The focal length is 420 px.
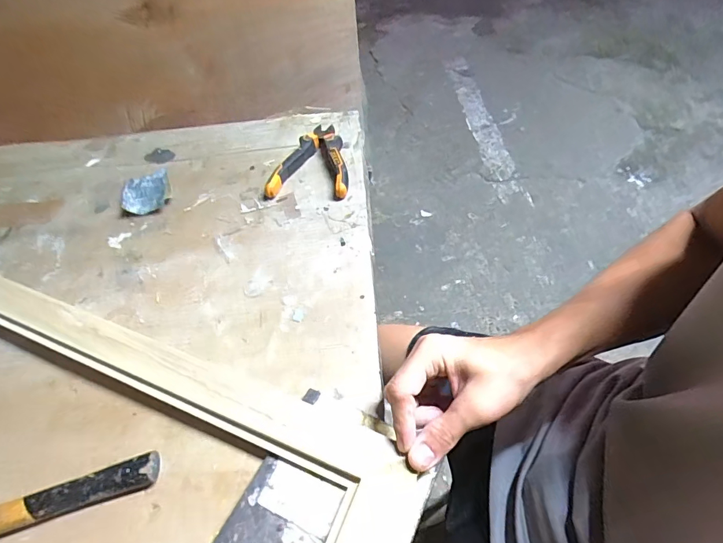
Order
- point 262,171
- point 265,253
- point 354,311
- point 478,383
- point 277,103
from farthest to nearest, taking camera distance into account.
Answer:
1. point 277,103
2. point 262,171
3. point 265,253
4. point 354,311
5. point 478,383

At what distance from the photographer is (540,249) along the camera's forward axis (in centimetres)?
144.8

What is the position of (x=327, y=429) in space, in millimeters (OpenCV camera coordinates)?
(-25, 117, 311)

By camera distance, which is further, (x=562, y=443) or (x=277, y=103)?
(x=277, y=103)

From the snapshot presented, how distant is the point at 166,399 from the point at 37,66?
1.43 m

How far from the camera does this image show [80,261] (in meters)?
0.49

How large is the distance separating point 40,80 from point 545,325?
1.65 meters

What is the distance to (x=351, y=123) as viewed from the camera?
24.72 inches

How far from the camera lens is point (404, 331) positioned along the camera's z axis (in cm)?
62.0

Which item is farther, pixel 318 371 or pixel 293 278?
pixel 293 278

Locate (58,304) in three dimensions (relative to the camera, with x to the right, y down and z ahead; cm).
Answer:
(-28.8, 3.2, 40.0)

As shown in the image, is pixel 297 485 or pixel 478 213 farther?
pixel 478 213

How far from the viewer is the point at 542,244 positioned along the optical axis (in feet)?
4.80

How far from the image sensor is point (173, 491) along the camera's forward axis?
1.008 feet

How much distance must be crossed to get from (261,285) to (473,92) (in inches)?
83.19

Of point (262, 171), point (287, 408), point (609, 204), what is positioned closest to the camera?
point (287, 408)

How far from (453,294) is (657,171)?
3.404 ft

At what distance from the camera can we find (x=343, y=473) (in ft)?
0.94

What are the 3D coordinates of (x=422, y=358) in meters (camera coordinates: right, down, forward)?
(0.042, 0.060, 0.291)

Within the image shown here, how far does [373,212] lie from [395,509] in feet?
4.61

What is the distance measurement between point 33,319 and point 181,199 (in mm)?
215

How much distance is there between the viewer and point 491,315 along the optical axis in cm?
130.2

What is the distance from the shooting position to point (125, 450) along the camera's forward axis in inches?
12.94
